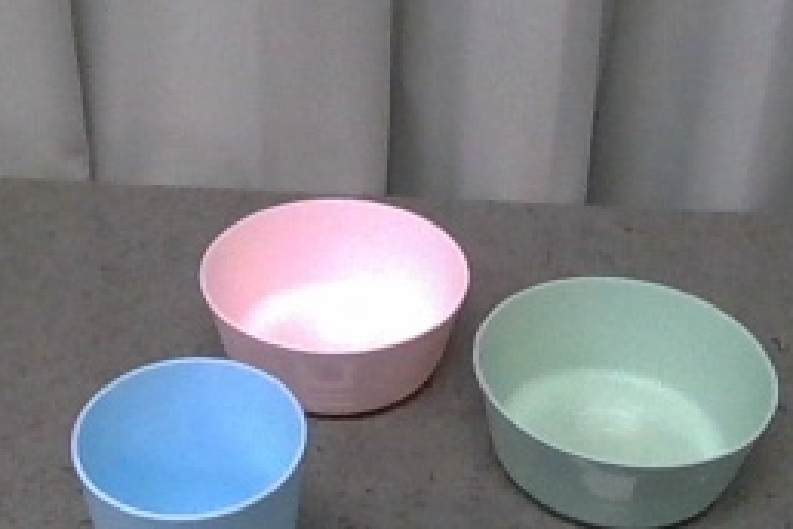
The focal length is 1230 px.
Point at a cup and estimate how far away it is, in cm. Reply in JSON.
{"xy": [189, 444], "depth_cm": 44.8}
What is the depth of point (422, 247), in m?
0.587
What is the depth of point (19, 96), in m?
0.688
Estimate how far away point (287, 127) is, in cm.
68.0
